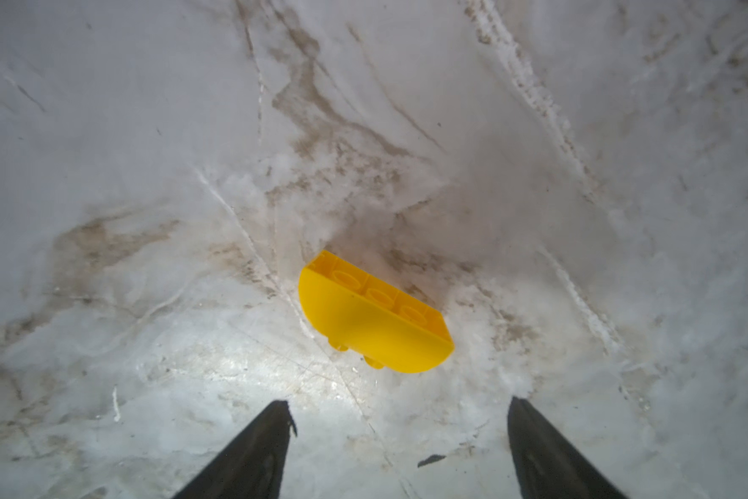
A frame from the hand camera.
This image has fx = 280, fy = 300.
Prompt: In which direction and by how much should the end effector translate sideways to align with the half-round yellow brick near (374, 317)? [millimetres] A rough figure will do.
Response: Left 10 mm

Prompt: From the tips of the fingers, how far forward along the approach axis is the half-round yellow brick near (374, 317)? [millimetres] A rough figure will do.
Response: Approximately 22 mm

